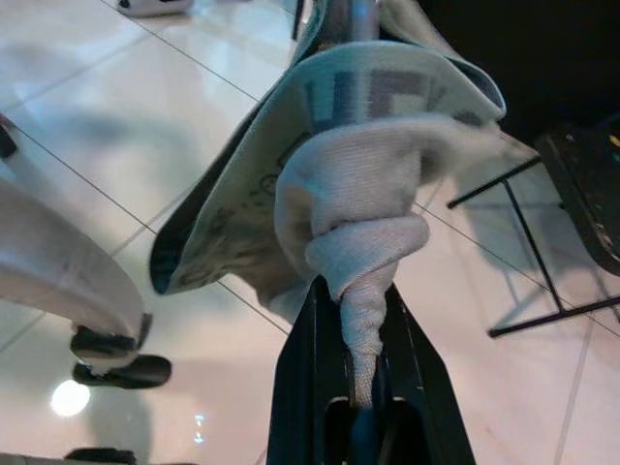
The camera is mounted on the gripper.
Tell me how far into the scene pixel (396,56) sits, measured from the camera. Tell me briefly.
8.4 cm from the camera.
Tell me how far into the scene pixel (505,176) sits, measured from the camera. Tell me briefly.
91.4 cm from the camera.
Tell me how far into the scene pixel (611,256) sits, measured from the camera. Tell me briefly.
64.0 cm from the camera.
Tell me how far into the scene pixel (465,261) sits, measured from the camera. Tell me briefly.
95.1 cm from the camera.
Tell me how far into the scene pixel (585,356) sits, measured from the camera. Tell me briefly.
89.4 cm from the camera.
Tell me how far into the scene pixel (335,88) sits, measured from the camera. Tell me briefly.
8.6 cm from the camera.
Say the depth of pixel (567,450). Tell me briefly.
Depth: 79.2 cm.
